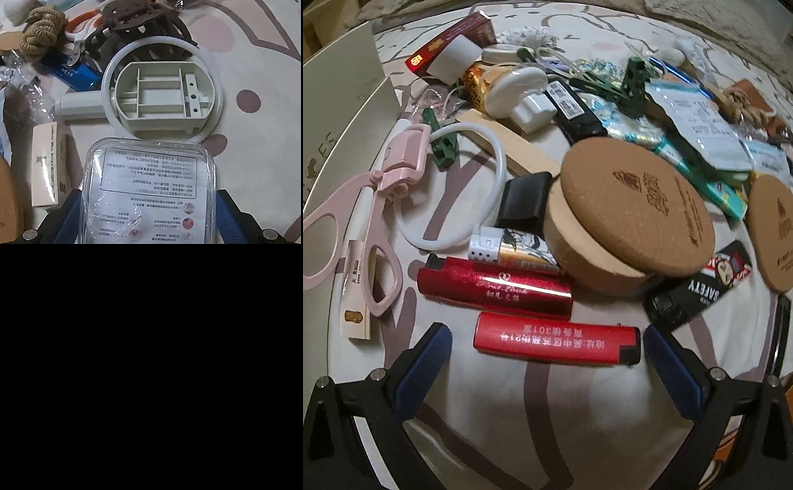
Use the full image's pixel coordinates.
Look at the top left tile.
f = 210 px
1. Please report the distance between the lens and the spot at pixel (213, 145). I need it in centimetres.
13.3 centimetres.
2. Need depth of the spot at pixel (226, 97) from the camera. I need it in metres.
Close to 0.149 metres.
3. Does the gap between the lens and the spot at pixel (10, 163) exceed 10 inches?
No
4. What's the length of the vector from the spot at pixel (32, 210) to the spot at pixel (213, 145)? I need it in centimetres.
Best guess: 13.2 centimetres.
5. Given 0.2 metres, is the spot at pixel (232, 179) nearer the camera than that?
Yes
